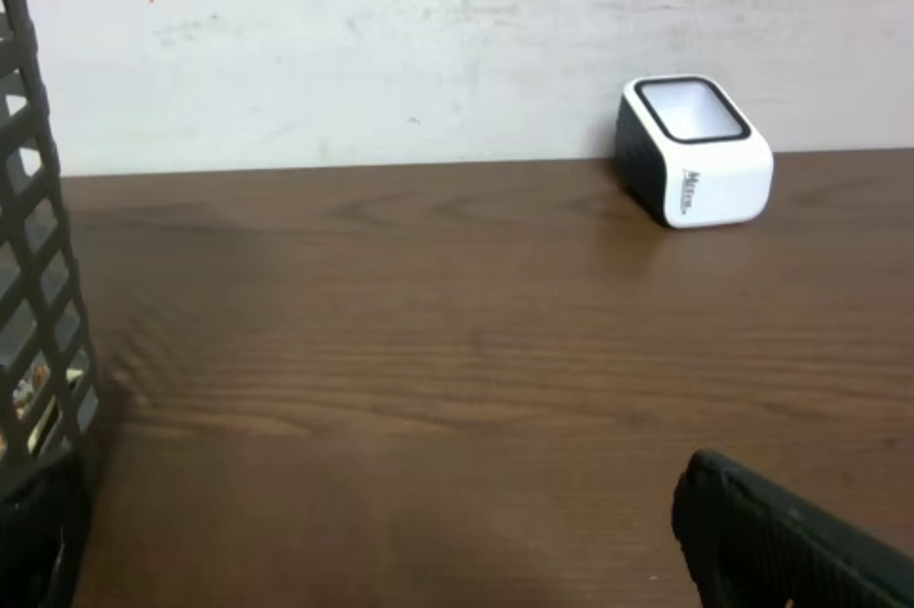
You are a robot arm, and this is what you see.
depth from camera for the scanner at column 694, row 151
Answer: 46 centimeters
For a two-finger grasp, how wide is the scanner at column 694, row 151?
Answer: 12 centimeters
